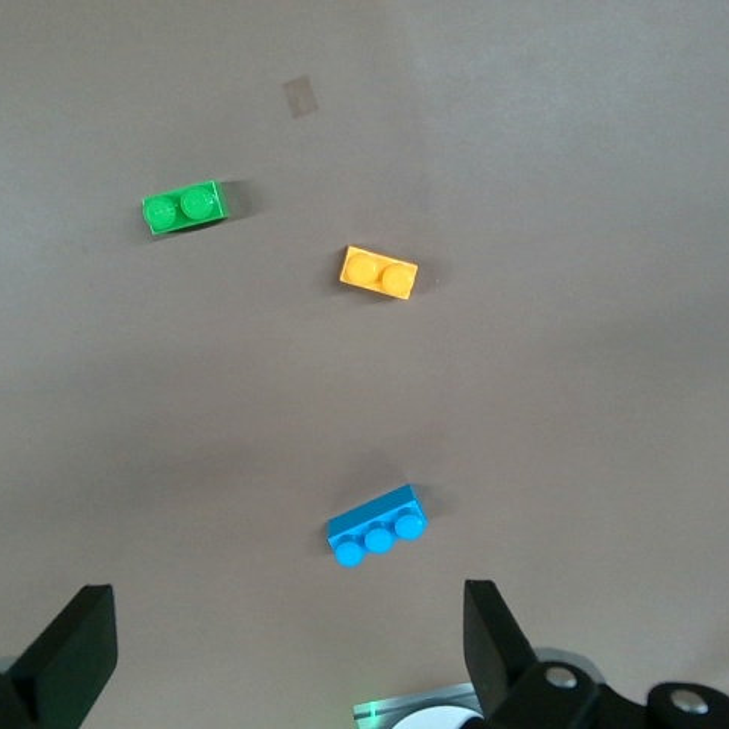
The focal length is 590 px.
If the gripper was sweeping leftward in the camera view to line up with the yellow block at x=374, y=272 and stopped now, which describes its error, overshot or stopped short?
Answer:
overshot
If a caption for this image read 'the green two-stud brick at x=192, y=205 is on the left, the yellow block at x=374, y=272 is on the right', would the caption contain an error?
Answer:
no
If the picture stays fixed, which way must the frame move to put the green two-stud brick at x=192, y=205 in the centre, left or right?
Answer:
left
